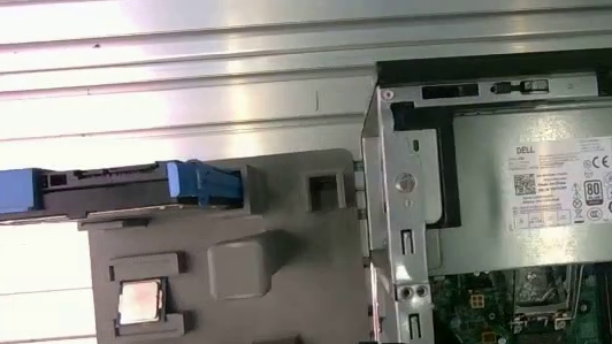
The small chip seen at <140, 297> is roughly 3 cm across.
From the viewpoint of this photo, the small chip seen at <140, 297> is 36 cm away.
